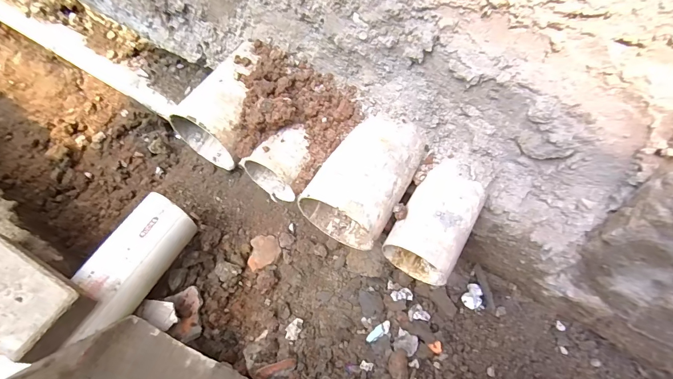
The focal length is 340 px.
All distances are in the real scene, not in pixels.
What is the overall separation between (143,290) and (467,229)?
0.567 metres

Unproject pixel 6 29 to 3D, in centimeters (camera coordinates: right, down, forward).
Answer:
(-107.3, -51.9, 111.9)

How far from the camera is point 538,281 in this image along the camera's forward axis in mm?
553

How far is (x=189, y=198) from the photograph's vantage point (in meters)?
0.824

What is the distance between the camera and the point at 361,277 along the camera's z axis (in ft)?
2.082

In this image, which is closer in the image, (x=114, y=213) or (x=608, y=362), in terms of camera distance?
(x=608, y=362)

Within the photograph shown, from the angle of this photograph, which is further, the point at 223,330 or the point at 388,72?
the point at 223,330

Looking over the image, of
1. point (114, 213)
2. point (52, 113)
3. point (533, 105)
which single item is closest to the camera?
point (533, 105)

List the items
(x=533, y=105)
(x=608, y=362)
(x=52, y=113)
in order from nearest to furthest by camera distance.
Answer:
(x=533, y=105), (x=608, y=362), (x=52, y=113)

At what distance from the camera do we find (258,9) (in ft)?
1.660

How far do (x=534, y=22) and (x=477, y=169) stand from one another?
0.582 ft

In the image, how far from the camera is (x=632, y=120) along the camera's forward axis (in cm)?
37.3

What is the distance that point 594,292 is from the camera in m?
0.499

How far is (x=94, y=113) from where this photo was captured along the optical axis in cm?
95.4

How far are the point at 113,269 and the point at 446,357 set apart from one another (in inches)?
22.45

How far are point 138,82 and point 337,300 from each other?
75.1 centimetres

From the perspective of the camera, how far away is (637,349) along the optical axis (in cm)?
53.7

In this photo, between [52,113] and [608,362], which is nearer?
[608,362]

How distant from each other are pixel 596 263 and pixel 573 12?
1.048 feet

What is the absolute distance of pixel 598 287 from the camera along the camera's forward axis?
482mm

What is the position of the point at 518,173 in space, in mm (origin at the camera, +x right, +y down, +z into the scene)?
(246, -22, 465)

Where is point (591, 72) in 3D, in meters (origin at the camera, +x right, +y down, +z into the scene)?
(0.263, -0.121, 0.356)

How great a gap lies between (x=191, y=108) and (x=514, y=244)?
50.3cm
